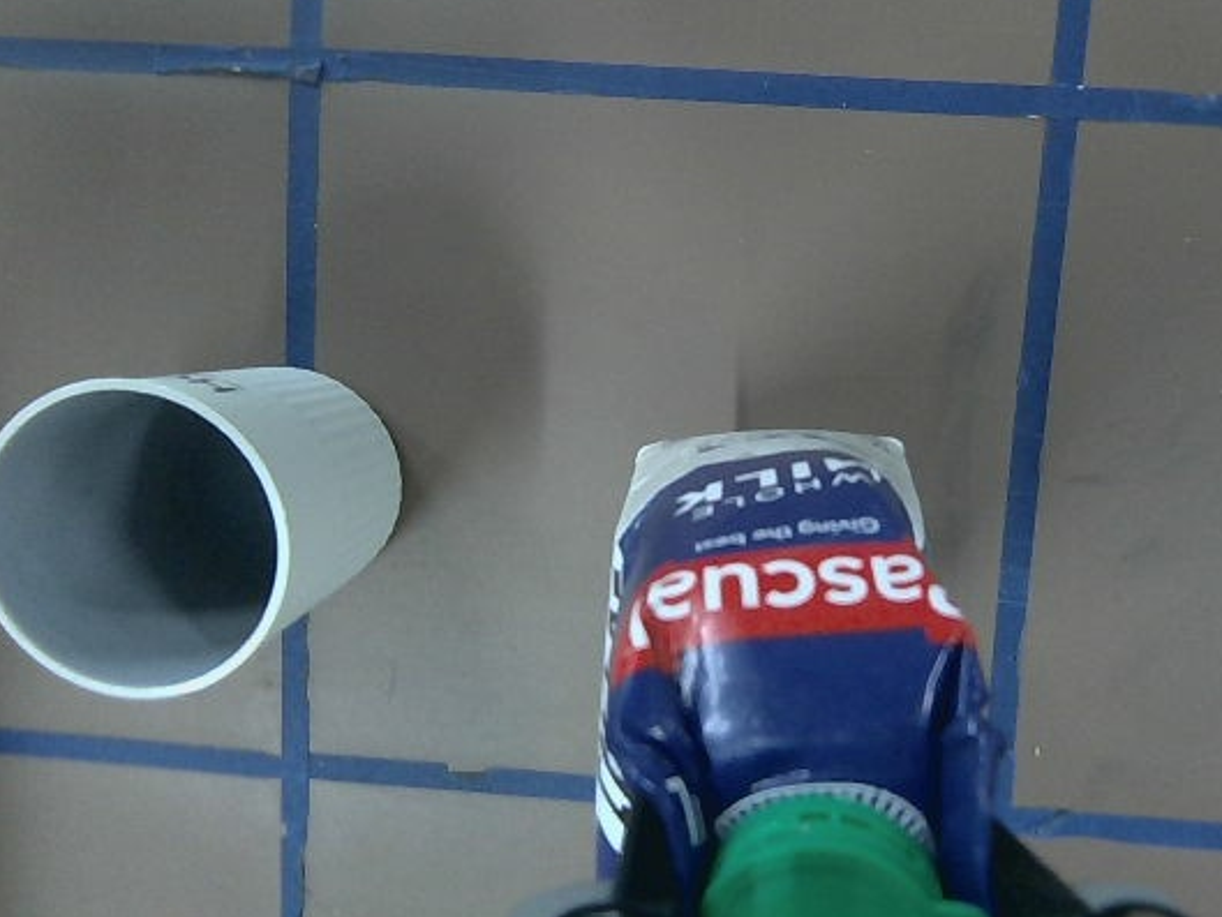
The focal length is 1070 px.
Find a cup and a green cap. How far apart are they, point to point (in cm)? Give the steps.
Cup: pixel (169, 516), depth ≈ 34.8 cm
Green cap: pixel (821, 908), depth ≈ 11.9 cm
Gap in the image plane ≈ 19.3 cm
Depth gap = 34.8 − 11.9 = 22.9 cm
Straight-line distance = √(gap in the image plane² + depth gap²) = √(19.3² + 22.9²) = 29.9 cm
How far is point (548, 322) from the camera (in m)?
0.35
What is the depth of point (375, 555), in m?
0.36
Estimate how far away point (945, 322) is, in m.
0.35
